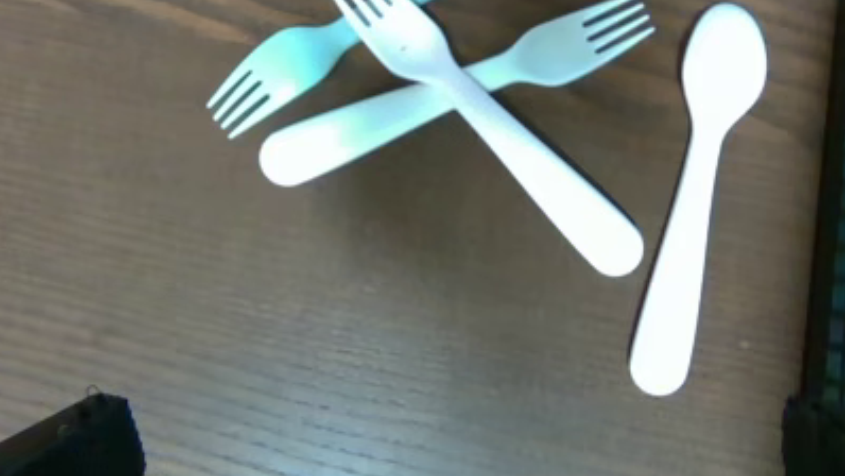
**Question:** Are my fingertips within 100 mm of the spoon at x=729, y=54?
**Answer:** no

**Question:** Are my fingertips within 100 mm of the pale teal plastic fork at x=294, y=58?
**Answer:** no

